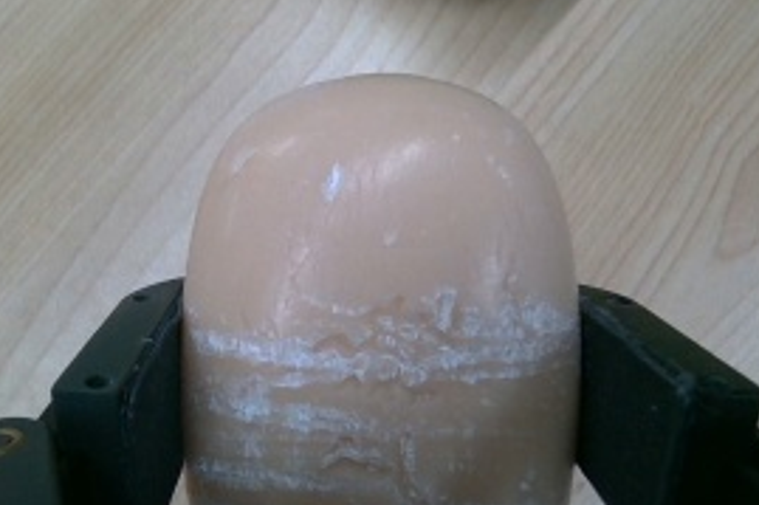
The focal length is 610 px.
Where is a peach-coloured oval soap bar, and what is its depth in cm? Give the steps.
Pixel: (382, 339)
Edge pixels: (184, 365), (577, 365)
Size in the image = 577 - 184 = 393 px
Actual size ~ 5.0 cm
Distance from the camera = focal length * actual size / size in the image = 610 * 5.0 / 393 = 7.8 cm
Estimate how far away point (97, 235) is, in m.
0.16
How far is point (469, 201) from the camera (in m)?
0.07
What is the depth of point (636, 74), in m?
0.15
